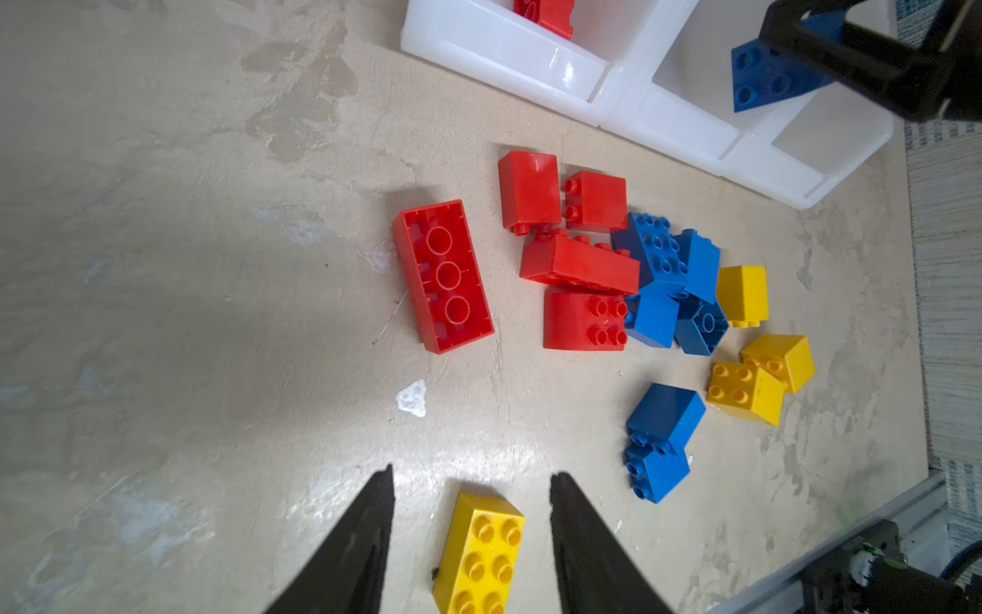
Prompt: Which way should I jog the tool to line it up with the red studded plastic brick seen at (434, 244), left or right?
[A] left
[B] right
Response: [A]

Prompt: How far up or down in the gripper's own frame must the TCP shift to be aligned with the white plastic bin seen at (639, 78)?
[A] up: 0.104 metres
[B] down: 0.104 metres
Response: [A]

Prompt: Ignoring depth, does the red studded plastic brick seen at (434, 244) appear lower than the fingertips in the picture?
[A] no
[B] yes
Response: [A]

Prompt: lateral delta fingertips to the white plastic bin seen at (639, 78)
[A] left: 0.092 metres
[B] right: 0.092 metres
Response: [B]

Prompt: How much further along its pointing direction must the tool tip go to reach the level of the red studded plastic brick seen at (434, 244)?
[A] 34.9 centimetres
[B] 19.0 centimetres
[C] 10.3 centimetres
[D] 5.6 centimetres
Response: [C]

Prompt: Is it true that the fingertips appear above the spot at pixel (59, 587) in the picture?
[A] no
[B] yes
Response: [B]

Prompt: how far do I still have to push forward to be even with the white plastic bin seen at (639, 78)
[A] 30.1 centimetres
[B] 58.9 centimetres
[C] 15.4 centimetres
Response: [C]

